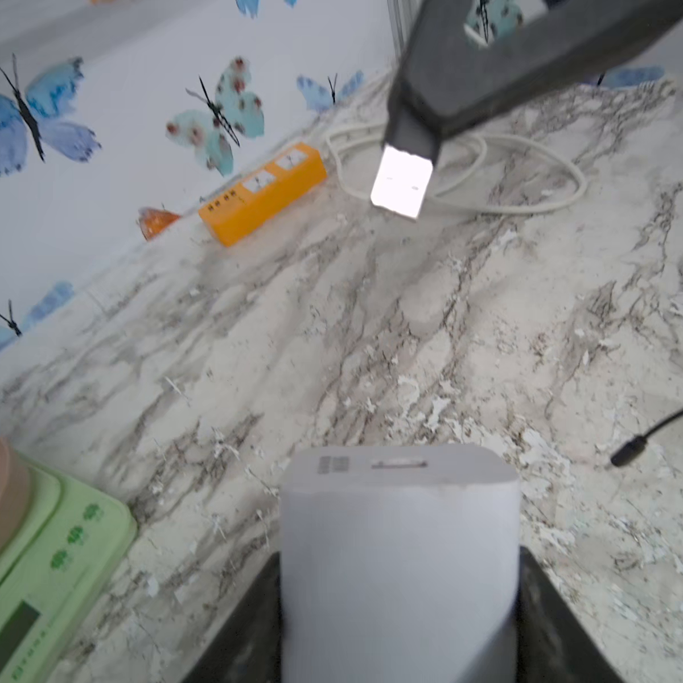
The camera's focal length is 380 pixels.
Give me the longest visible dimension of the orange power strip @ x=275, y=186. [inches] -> It's 6.2 in long.
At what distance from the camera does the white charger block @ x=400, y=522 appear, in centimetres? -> Depth: 7.0 cm.
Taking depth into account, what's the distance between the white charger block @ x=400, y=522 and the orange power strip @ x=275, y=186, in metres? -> Straight line: 0.462 m.
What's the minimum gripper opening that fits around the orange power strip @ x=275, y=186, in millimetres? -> Something like 53 mm.
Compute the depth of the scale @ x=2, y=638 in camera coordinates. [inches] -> Close to 9.1 in.
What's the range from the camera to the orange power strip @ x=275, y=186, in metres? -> The camera is 0.458 m from the orange power strip @ x=275, y=186.
